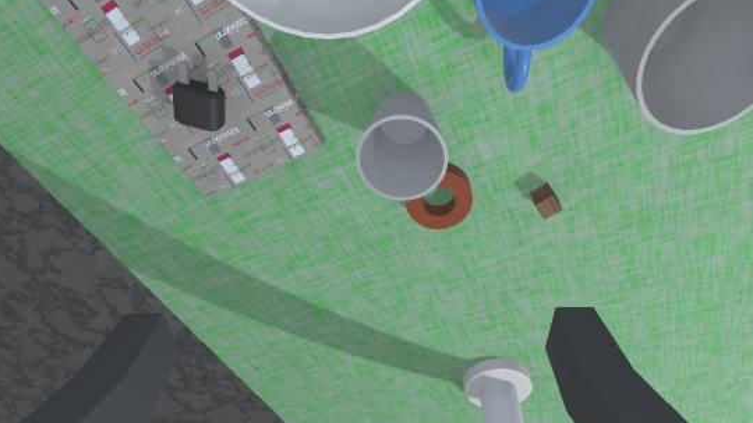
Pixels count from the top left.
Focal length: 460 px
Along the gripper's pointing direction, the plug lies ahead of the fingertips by 284 millimeters.
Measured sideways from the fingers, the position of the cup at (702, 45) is 221 millimeters to the right.
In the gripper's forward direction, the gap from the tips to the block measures 297 millimeters.
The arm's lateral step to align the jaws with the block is 145 millimeters to the right.
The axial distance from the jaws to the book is 308 millimeters.
